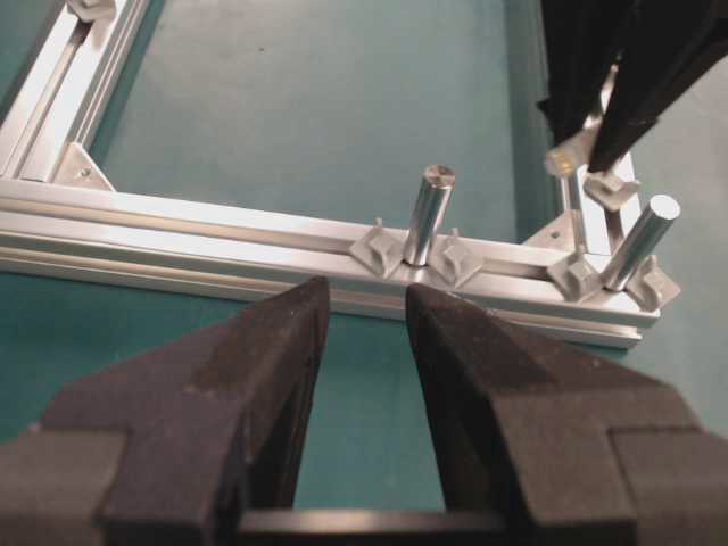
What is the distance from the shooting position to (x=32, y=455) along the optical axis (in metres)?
0.070

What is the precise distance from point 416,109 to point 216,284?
16.7 centimetres

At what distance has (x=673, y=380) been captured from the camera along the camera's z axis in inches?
13.01

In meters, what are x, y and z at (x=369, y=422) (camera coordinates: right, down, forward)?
(0.007, 0.064, 0.301)

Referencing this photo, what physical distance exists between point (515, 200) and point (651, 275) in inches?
3.43

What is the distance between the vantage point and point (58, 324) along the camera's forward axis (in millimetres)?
309

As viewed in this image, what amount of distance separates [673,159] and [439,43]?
0.155m

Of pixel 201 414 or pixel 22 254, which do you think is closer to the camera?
pixel 201 414

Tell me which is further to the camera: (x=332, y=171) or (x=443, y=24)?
(x=443, y=24)

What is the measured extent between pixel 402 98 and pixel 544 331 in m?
0.164

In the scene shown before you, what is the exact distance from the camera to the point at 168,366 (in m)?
0.088

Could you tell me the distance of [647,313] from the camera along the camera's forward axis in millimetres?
312

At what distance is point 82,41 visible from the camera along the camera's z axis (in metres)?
0.380

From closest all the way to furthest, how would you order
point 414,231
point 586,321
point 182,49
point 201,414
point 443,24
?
point 201,414 → point 414,231 → point 586,321 → point 182,49 → point 443,24

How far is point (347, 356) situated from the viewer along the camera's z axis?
317 mm

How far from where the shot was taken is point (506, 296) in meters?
0.314

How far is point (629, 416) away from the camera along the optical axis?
0.074 metres

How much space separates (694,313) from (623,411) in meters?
0.312

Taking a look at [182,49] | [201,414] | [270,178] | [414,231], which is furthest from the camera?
[182,49]

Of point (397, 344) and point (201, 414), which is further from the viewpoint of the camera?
point (397, 344)

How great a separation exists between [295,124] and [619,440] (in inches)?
13.43

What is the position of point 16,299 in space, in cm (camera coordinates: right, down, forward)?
(-14.5, 1.3, 31.3)

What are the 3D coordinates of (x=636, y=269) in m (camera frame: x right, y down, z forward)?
(0.121, 0.000, 0.308)
